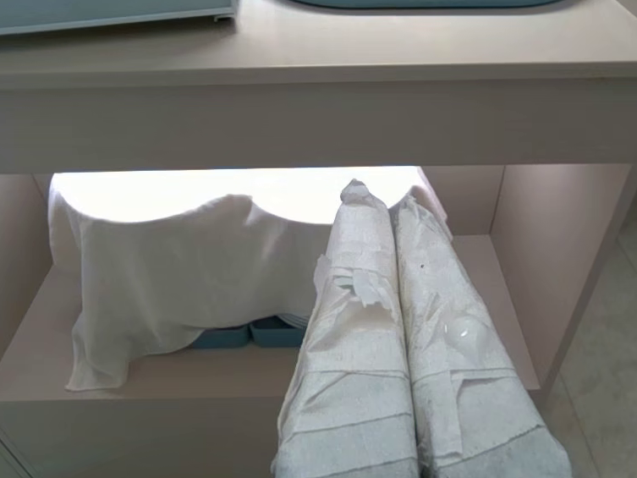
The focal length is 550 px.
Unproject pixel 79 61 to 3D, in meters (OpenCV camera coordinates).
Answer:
(-0.205, -0.153, 0.486)

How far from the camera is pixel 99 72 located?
47.4 centimetres

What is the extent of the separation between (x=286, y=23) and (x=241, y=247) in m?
0.313

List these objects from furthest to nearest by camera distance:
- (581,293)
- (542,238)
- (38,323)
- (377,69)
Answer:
1. (38,323)
2. (542,238)
3. (581,293)
4. (377,69)

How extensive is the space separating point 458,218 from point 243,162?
2.045ft

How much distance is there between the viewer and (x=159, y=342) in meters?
0.839

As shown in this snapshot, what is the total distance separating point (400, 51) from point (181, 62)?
0.190 metres

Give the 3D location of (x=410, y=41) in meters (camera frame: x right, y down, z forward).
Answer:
(0.085, -0.180, 0.502)

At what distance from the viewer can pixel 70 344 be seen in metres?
0.894

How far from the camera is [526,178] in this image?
850mm

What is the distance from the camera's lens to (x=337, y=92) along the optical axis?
1.598ft

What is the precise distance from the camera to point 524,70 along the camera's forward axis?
1.531 feet

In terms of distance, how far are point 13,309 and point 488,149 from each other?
78.9cm

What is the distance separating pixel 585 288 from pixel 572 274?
1.37 inches

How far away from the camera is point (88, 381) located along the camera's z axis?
0.834 meters

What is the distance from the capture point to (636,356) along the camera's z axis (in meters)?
1.295

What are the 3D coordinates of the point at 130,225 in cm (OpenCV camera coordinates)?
(-24.6, -1.8, 73.9)

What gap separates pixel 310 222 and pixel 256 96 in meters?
0.245

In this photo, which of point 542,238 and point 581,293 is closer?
point 581,293

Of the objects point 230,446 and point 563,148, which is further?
point 230,446

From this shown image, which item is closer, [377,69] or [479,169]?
[377,69]

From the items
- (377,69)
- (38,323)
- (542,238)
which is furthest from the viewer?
(38,323)

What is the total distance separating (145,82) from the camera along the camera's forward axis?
1.574ft
